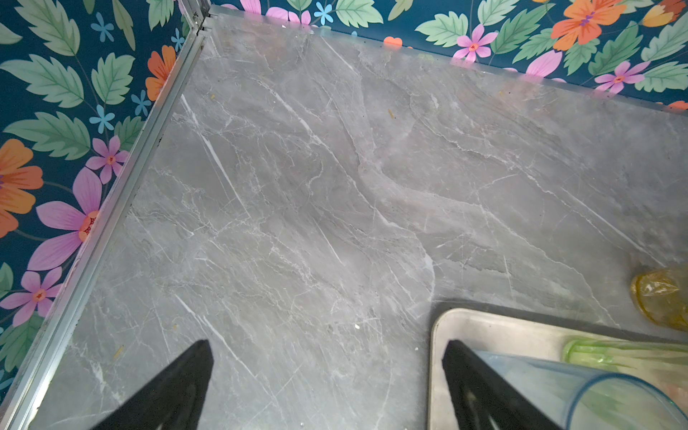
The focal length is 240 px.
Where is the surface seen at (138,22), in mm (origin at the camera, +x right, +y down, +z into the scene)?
(-276, -264, 348)

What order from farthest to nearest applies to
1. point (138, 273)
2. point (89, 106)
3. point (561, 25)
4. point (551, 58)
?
point (551, 58) → point (561, 25) → point (89, 106) → point (138, 273)

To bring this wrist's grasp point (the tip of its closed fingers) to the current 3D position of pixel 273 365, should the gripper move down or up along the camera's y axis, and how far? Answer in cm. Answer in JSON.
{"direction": "down", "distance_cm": 9.7}

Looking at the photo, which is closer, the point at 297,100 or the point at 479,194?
the point at 479,194

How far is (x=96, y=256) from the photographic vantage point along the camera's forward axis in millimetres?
283

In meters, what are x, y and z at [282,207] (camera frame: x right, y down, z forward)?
(-0.061, -0.012, 0.309)

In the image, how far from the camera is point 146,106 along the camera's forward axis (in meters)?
0.389

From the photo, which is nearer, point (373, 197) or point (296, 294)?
point (296, 294)

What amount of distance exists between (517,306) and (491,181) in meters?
0.156

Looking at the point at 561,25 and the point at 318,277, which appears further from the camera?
the point at 561,25

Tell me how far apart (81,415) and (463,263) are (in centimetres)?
43.6

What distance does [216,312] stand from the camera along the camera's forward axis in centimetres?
27.0

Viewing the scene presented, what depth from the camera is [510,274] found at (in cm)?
30.1

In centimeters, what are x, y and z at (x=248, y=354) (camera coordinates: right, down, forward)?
(-8.7, 13.8, 26.0)

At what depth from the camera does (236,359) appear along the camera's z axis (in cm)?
25.8

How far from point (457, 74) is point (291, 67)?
267 mm

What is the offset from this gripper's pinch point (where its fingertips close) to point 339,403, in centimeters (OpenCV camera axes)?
(1.0, 13.1, 15.8)

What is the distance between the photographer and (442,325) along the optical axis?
27.6 cm

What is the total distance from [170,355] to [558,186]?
0.532 m

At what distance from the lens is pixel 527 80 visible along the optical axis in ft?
1.302

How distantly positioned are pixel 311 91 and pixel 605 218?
445 mm

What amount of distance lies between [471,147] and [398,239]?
0.583ft

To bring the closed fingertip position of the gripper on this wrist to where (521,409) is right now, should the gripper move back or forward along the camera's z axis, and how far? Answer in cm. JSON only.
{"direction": "back", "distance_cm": 3.4}

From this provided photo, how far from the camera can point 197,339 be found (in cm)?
26.1

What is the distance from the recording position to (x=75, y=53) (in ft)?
0.921

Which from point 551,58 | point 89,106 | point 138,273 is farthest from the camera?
point 551,58

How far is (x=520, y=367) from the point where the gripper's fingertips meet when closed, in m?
0.184
